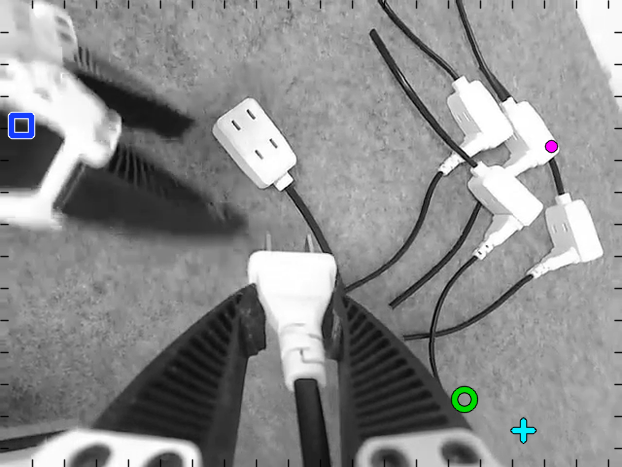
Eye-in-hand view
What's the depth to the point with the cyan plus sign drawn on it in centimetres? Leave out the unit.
36.1
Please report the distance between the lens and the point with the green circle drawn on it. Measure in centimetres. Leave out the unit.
34.0
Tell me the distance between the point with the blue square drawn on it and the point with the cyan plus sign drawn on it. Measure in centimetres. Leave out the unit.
39.5
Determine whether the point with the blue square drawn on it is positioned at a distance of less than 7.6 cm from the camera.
No.
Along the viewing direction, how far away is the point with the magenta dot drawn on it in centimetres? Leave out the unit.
34.3
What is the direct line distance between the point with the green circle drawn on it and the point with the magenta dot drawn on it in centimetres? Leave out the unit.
20.8
